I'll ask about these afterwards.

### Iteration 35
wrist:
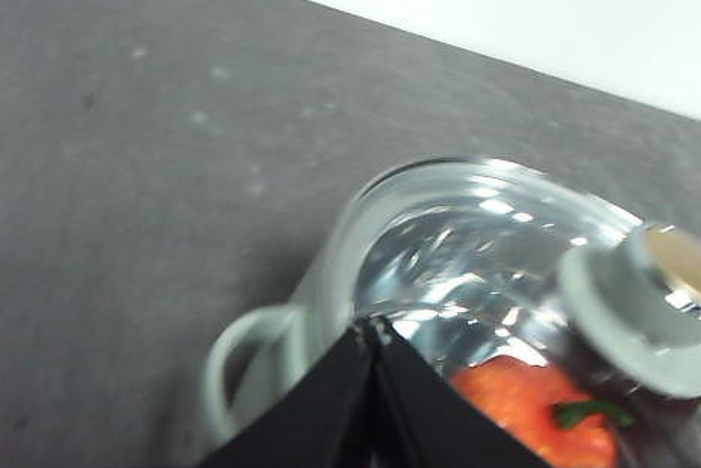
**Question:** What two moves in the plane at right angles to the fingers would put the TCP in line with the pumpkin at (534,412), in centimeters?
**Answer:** right 7.0 cm, down 11.6 cm

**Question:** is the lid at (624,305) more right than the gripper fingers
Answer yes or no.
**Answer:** yes


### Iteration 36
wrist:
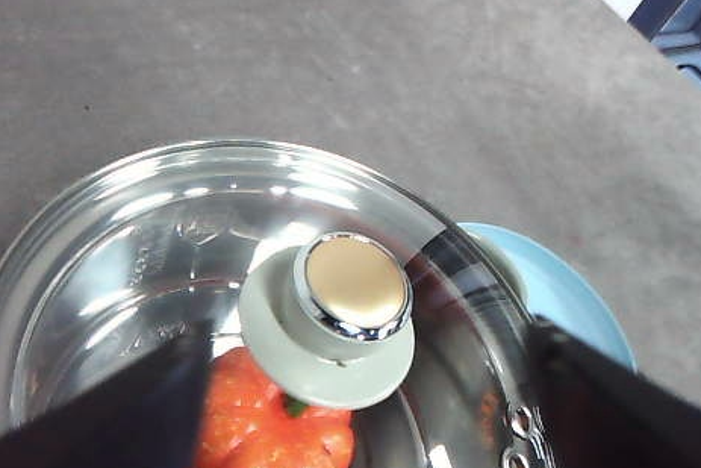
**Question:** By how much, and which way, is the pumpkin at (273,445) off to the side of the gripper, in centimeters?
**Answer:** left 4.1 cm

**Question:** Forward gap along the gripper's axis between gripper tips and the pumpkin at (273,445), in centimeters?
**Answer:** 11.8 cm

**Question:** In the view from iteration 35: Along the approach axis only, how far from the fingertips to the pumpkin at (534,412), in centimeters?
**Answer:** 12.9 cm

